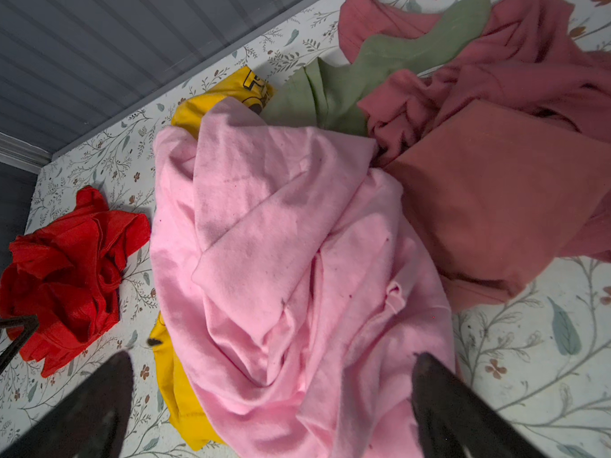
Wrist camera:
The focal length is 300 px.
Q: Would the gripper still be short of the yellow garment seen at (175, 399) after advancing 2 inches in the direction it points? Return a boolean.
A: true
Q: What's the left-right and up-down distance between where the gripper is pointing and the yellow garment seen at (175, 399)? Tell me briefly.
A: 3.7 inches to the left and 8.3 inches down.
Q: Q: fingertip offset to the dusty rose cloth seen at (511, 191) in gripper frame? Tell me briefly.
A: Estimate: 6.1 inches to the right, 0.2 inches up and 4.3 inches forward.
